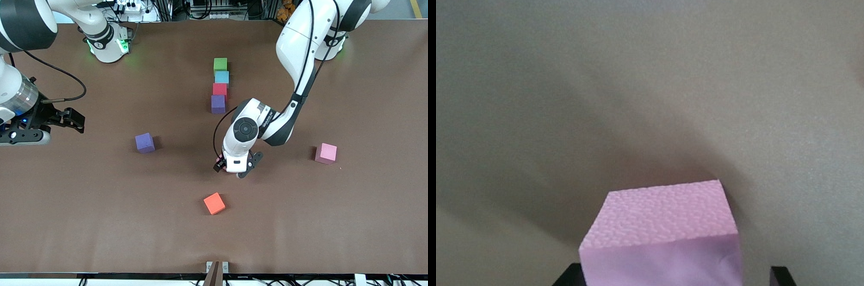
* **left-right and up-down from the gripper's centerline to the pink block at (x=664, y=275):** 0.1 in to the left, 0.9 in up.
